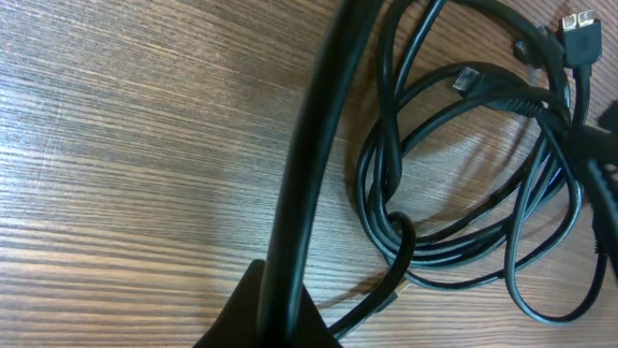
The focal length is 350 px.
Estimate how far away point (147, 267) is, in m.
0.170
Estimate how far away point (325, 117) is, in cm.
6.1
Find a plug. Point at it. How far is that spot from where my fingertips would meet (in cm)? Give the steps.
Where the fingertips would meet: at (271, 278), depth ≈ 9.5 cm
Plug: at (578, 32), depth ≈ 17.2 cm
Ahead = object depth - fingertip depth = 17.2 - 9.5 = 7.7 cm
Right of the fingertips ≈ 15.2 cm
Down from the fingertips ≈ -9.5 cm
Total distance = sqrt(ahead^2 + right^2 + down^2) = sqrt(7.7^2 + 15.2^2 + (-9.5)^2) = 19.5 cm
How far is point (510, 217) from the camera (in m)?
0.225
